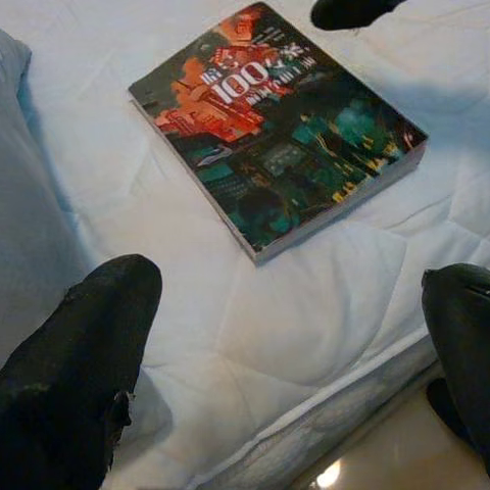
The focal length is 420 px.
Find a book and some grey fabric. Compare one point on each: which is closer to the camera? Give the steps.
Book: pixel (282, 137), depth ~ 30.2 cm
Grey fabric: pixel (2, 255), depth ~ 18.2 cm
Compare the depths: 18.2 < 30.2
Closer to the camera: grey fabric
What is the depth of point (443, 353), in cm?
9.0
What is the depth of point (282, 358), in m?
0.267
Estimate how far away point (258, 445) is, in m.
0.286
